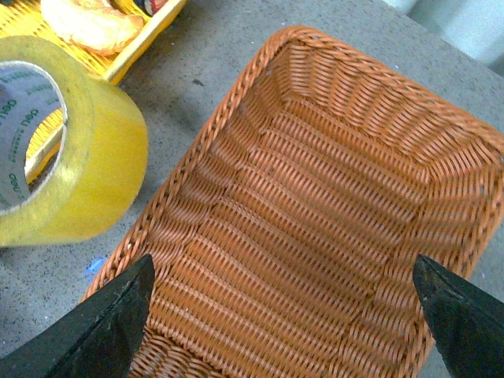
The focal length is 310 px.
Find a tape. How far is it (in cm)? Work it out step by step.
Location: (91, 183)
Endpoints: (74, 60), (74, 241)
Apparent size = 241 − 60 = 181 px
True size ≈ 9.2 cm
Depth = focal length × true size / apparent size = 310 × 9.2 / 181 = 15.8 cm
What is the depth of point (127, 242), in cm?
24.5
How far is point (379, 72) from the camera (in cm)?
26.2
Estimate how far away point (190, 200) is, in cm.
27.4
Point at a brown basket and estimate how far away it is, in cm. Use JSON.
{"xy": [331, 171], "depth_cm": 30.4}
